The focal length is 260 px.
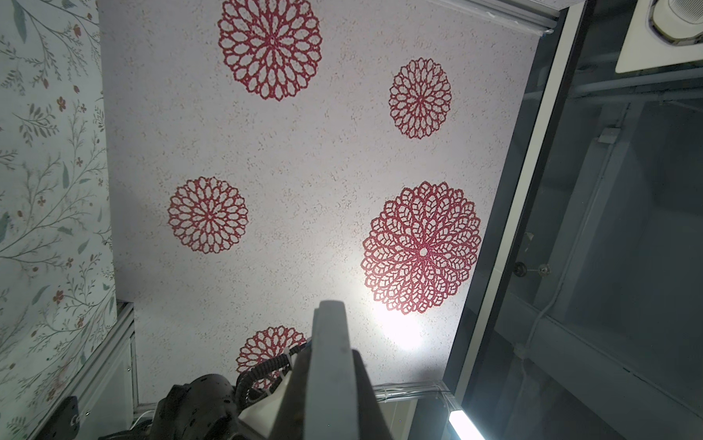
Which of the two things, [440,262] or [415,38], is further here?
[440,262]

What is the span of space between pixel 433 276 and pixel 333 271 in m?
0.32

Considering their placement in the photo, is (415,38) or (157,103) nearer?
(157,103)

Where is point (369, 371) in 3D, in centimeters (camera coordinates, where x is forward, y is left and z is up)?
(86.0, -5.4, -45.2)

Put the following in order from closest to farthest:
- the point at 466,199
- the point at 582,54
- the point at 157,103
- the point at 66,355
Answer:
the point at 66,355 < the point at 157,103 < the point at 466,199 < the point at 582,54

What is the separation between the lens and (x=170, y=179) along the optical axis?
0.53 metres

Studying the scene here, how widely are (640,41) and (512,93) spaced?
1376 millimetres

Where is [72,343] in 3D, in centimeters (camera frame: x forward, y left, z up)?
(37.6, 43.6, -18.1)

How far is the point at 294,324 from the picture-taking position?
0.73m

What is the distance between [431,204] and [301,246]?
0.37 meters

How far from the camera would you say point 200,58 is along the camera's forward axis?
49.3 cm

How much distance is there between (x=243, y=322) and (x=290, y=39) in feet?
2.10

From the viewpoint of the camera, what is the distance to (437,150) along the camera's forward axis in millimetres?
714

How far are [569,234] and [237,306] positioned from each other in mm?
2464

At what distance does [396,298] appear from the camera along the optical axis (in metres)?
0.81

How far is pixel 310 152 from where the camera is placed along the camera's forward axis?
0.61 metres

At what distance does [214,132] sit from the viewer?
53.7cm

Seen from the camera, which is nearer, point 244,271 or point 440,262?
point 244,271

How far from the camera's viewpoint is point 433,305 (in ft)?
2.83

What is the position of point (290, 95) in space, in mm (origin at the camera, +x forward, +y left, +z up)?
(564, 136, 256)

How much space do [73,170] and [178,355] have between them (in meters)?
0.49

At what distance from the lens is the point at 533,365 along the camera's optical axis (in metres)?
2.34

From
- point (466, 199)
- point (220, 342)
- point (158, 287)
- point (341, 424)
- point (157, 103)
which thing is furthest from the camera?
point (466, 199)
